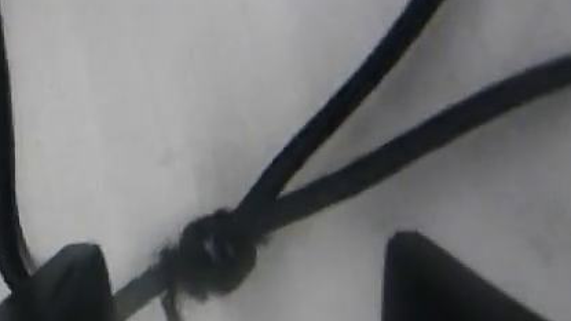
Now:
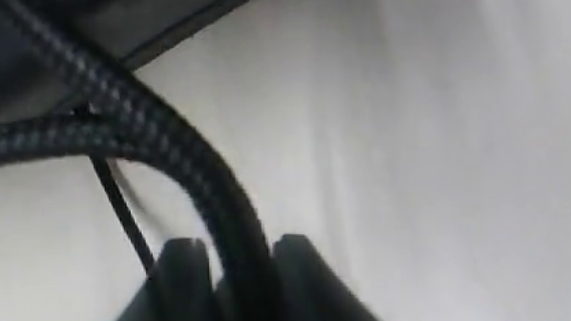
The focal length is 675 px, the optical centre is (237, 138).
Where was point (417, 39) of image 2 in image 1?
out of view
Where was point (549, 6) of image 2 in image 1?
out of view
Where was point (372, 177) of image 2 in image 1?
out of view
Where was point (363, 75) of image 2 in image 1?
out of view
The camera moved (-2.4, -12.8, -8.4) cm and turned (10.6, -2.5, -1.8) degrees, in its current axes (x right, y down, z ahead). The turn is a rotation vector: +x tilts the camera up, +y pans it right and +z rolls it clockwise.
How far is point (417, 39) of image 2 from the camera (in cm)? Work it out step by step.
Match in image 1: out of view, so can't triangulate
Estimated depth: about 27.1 cm
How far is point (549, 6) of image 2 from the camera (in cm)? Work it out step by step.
Match in image 1: out of view, so can't triangulate
Estimated depth: about 25.6 cm
